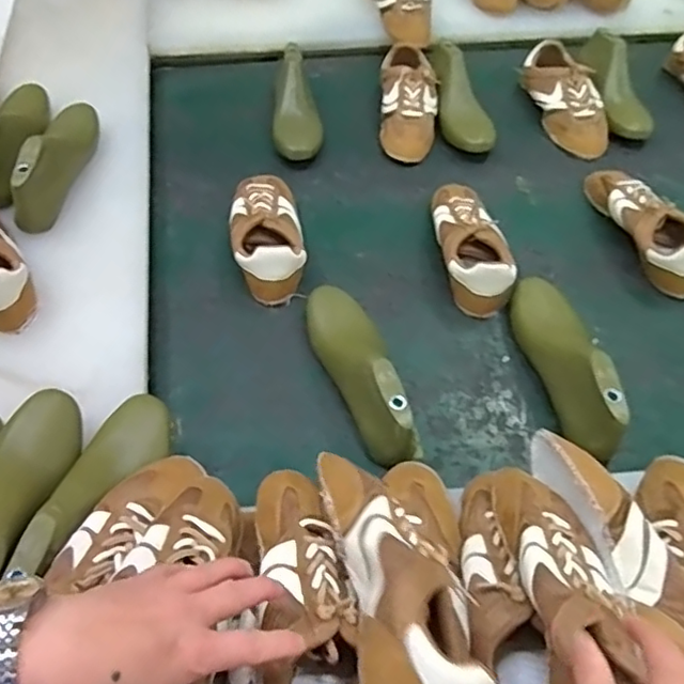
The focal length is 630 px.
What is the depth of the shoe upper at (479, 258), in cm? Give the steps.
Edge pixels: (453, 183), (491, 316)
Real size: about 18.6 cm
Size in pixels = sqrt((491 - 453)^2 + (316 - 183)^2) = 138 px
Distance from the camera = focal length * real size / size in pixels = 630 * 18.6 / 138 = 84.9 cm
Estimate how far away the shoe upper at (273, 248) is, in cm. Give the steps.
Edge pixels: (252, 176), (281, 305)
Real size: about 17.7 cm
Size in pixels = sqrt((281 - 252)^2 + (305 - 176)^2) = 132 px
Distance from the camera = focal length * real size / size in pixels = 630 * 17.7 / 132 = 84.5 cm
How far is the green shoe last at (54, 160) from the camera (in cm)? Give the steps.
Edge pixels: (86, 102), (17, 225)
Real size: about 18.9 cm
Size in pixels = sqrt((86 - 17)^2 + (225 - 102)^2) = 141 px
Distance from the camera = focal length * real size / size in pixels = 630 * 18.9 / 141 = 84.4 cm
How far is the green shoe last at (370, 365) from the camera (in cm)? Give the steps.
Edge pixels: (318, 286), (410, 459)
Real size: about 21.9 cm
Size in pixels = sqrt((410 - 318)^2 + (459 - 286)^2) = 196 px
Distance from the camera = focal length * real size / size in pixels = 630 * 21.9 / 196 = 70.4 cm
